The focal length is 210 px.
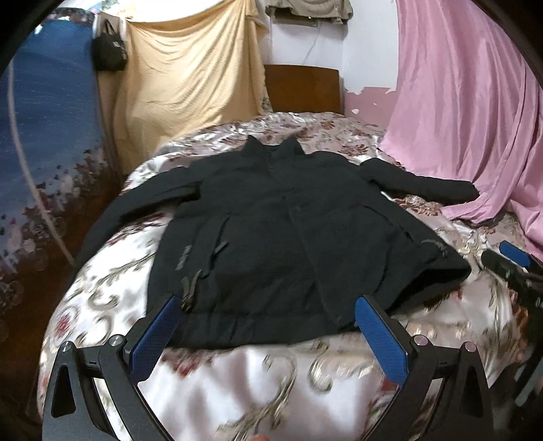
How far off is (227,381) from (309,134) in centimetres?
112.5

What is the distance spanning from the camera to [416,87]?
636mm

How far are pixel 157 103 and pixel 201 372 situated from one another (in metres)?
1.494

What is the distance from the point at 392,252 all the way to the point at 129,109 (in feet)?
5.215

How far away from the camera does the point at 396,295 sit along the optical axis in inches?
9.61

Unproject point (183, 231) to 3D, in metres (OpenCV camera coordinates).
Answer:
(-0.156, -0.010, 0.356)

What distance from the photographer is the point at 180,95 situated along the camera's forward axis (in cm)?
108.3

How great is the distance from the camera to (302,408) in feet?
0.455

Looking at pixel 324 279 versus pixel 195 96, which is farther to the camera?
pixel 195 96

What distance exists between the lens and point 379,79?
3.453ft

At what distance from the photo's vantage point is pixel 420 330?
7.14 inches

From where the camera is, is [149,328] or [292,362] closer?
[149,328]

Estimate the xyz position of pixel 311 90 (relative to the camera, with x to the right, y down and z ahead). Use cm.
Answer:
(37.2, -132.5, 153.6)

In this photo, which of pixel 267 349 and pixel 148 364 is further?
pixel 267 349

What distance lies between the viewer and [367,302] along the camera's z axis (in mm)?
99

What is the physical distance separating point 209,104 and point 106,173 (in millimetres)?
799

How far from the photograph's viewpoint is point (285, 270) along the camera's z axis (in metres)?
0.297
